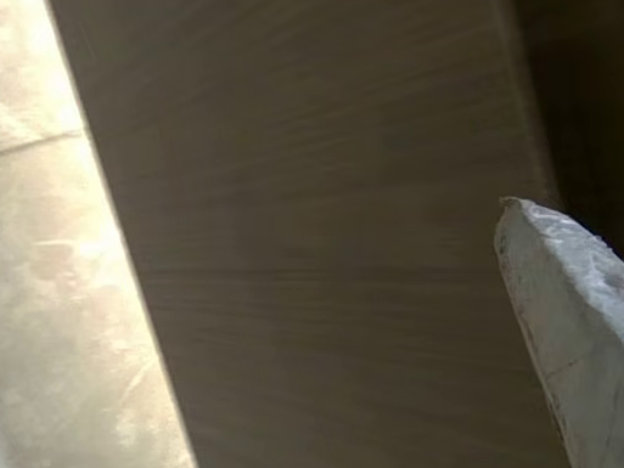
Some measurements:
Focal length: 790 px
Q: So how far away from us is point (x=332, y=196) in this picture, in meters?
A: 0.259
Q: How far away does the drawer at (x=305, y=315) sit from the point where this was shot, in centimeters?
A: 29.6
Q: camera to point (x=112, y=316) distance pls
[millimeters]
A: 627
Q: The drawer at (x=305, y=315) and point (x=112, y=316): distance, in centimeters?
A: 37.0
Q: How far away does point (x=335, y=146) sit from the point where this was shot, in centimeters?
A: 25.0
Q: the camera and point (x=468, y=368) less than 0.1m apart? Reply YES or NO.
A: NO.
